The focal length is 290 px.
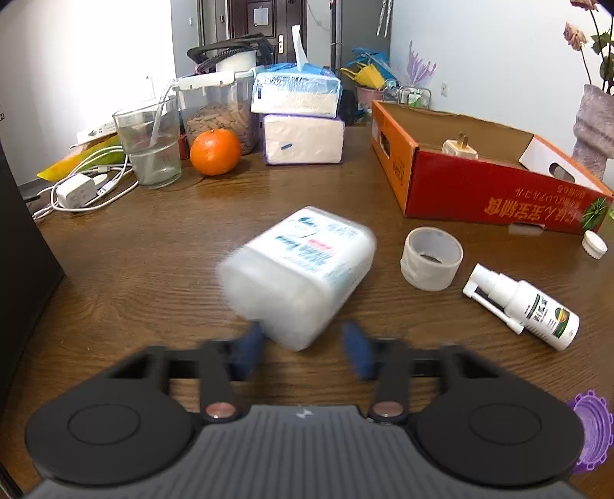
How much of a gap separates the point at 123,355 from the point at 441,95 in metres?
2.015

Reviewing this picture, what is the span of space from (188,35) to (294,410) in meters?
3.119

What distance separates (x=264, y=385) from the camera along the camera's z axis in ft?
0.466

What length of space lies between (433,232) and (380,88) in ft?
7.676

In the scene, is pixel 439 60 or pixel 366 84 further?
pixel 366 84

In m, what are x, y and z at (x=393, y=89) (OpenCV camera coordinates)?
(0.626, -1.186, 1.732)

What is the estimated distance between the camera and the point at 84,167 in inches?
13.74

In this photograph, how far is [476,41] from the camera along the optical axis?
0.996 metres

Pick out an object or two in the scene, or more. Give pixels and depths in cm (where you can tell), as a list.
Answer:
- tape roll [432, 257]
- orange [215, 152]: 30.4 cm
- red cardboard box [495, 192]: 22.7 cm
- white spray bottle [524, 307]: 14.9 cm
- blurred white plastic container [297, 275]: 13.4 cm
- charger plug [458, 148]: 28.4 cm

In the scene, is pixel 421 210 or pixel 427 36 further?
pixel 427 36

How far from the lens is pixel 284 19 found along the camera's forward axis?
10.378 feet

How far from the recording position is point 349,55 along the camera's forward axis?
227.9 centimetres

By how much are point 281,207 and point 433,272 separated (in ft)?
0.509

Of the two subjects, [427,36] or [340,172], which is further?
[427,36]

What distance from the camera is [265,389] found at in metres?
0.140

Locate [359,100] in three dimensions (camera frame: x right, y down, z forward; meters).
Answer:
(0.523, -1.505, 2.463)

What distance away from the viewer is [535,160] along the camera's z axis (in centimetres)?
36.5

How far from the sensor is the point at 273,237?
0.156 meters
